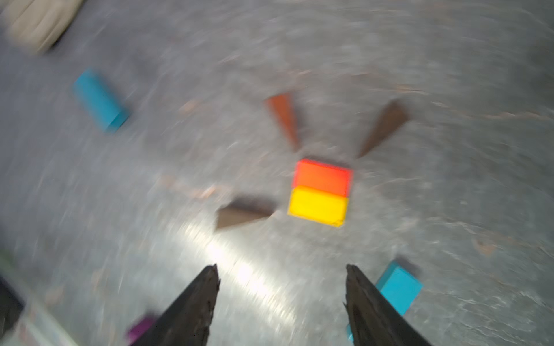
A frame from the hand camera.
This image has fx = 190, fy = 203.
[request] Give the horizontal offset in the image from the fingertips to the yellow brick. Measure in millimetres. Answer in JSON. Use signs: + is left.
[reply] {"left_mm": -44}
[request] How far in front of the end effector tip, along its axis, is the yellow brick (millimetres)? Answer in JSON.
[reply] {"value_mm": 114}
